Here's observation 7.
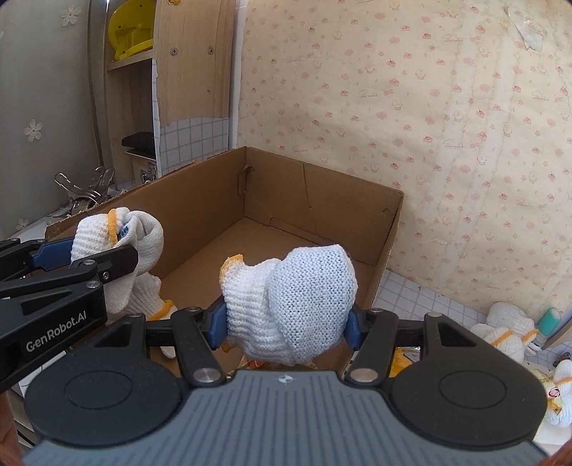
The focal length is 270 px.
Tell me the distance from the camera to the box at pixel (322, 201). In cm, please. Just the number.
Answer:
33.8
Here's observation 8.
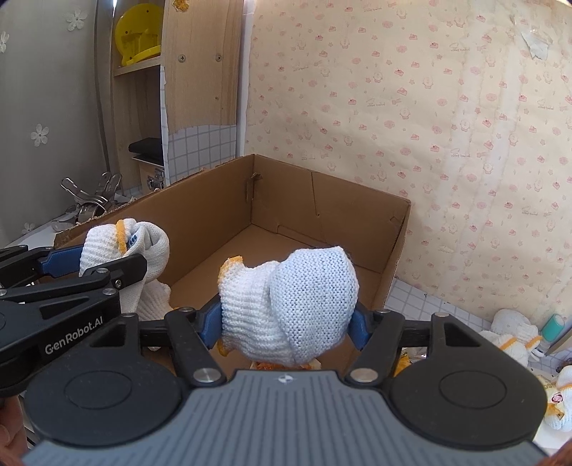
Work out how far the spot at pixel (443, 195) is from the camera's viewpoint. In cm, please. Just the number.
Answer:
26.9
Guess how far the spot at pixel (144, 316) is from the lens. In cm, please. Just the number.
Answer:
19.4
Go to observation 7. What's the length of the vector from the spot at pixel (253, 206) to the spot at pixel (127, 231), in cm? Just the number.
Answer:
25.8
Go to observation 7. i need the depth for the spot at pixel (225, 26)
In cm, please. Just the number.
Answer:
29.8
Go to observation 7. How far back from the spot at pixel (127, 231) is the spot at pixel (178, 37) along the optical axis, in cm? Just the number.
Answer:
9.7
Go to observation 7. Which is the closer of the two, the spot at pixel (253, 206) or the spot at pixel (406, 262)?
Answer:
spot at pixel (406, 262)
